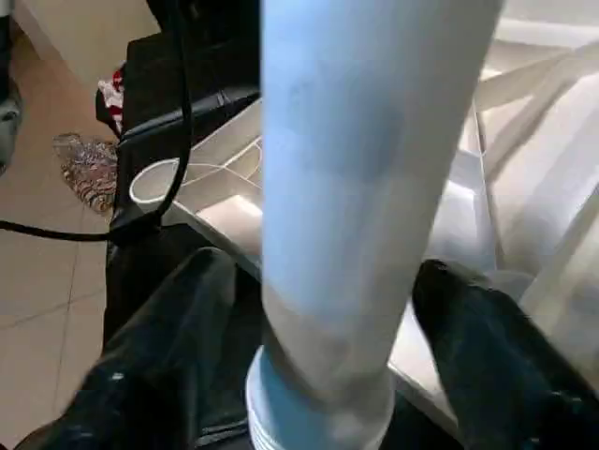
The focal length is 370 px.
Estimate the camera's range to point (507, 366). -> 7cm
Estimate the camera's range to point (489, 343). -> 7cm
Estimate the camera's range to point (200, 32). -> 56cm
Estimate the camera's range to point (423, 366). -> 19cm
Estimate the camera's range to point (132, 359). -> 7cm
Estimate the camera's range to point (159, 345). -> 7cm
